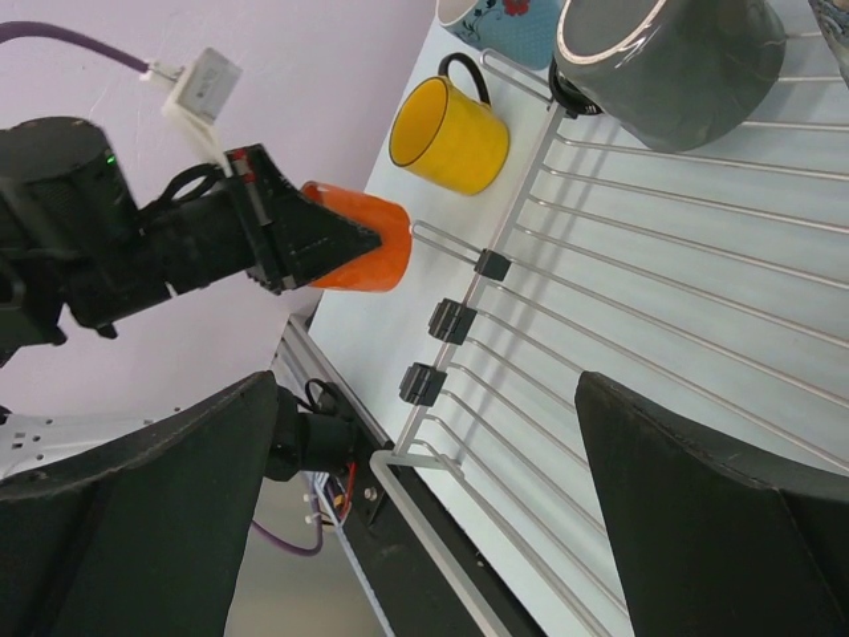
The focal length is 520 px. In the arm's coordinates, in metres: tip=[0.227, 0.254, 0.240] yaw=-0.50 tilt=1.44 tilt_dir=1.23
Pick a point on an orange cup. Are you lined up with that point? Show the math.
Orange cup: pixel (378, 271)
Spot straight below the gripper: (755, 470)
Gap right in the image ~ -0.202 m
Gap up in the image ~ 0.182 m
Image right, in the arm's axes = (cos(yaw), sin(yaw)) = (cos(-0.50), sin(-0.50)) = (0.878, -0.479)
Image up, in the arm's axes = (-sin(yaw), cos(yaw)) = (0.479, 0.878)
Move = gap right * image right + gap up * image up = -0.202 * (0.878, -0.479) + 0.182 * (0.479, 0.878) = (-0.090, 0.257) m
New position = tip + move = (0.227, 0.254) + (-0.090, 0.257) = (0.137, 0.511) m
Distance to move = sqrt((-0.090)**2 + 0.257**2) = 0.272 m
Lined up (within 0.02 m)? 0.272 >= 0.02, so no
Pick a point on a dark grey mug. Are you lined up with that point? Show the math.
Dark grey mug: pixel (679, 69)
Spot straight below the gripper: (755, 470)
Gap right in the image ~ 0.057 m (as if seen from straight overhead; perspective puts the point's pixel left of the landing spot)
Gap up in the image ~ 0.169 m
Image right, in the arm's axes = (cos(yaw), sin(yaw)) = (cos(-0.50), sin(-0.50)) = (0.878, -0.479)
Image up, in the arm's axes = (-sin(yaw), cos(yaw)) = (0.479, 0.878)
Move = gap right * image right + gap up * image up = 0.057 * (0.878, -0.479) + 0.169 * (0.479, 0.878) = (0.131, 0.121) m
New position = tip + move = (0.227, 0.254) + (0.131, 0.121) = (0.358, 0.375) m
Distance to move = sqrt(0.131**2 + 0.121**2) = 0.178 m
Lined up (within 0.02 m)? 0.178 >= 0.02, so no
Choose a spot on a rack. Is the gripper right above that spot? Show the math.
Rack: pixel (685, 278)
Spot straight below the gripper: (755, 470)
Gap right in the image ~ -0.007 m
Gap up in the image ~ 0.121 m
Image right, in the arm's axes = (cos(yaw), sin(yaw)) = (cos(-0.50), sin(-0.50)) = (0.878, -0.479)
Image up, in the arm's axes = (-sin(yaw), cos(yaw)) = (0.479, 0.878)
Move = gap right * image right + gap up * image up = -0.007 * (0.878, -0.479) + 0.121 * (0.479, 0.878) = (0.052, 0.110) m
New position = tip + move = (0.227, 0.254) + (0.052, 0.110) = (0.279, 0.364) m
Distance to move = sqrt(0.052**2 + 0.110**2) = 0.122 m
Lined up (within 0.02 m)? 0.122 >= 0.02, so no
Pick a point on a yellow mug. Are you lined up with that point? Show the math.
Yellow mug: pixel (449, 138)
Spot straight below the gripper: (755, 470)
Gap right in the image ~ -0.138 m
Gap up in the image ~ 0.298 m
Image right, in the arm's axes = (cos(yaw), sin(yaw)) = (cos(-0.50), sin(-0.50)) = (0.878, -0.479)
Image up, in the arm's axes = (-sin(yaw), cos(yaw)) = (0.479, 0.878)
Move = gap right * image right + gap up * image up = -0.138 * (0.878, -0.479) + 0.298 * (0.479, 0.878) = (0.022, 0.328) m
New position = tip + move = (0.227, 0.254) + (0.022, 0.328) = (0.249, 0.582) m
Distance to move = sqrt(0.022**2 + 0.328**2) = 0.329 m
Lined up (within 0.02 m)? 0.329 >= 0.02, so no
